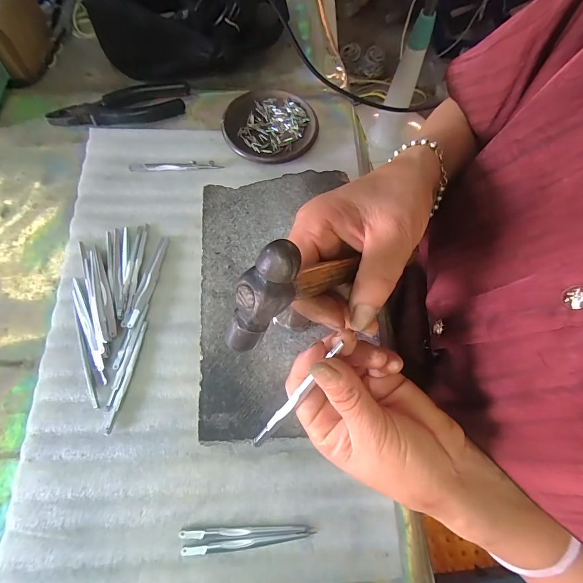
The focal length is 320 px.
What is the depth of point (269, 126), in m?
0.390
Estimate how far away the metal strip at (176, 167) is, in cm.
37.9
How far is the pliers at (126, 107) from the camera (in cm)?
39.9
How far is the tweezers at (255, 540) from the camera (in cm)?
26.8
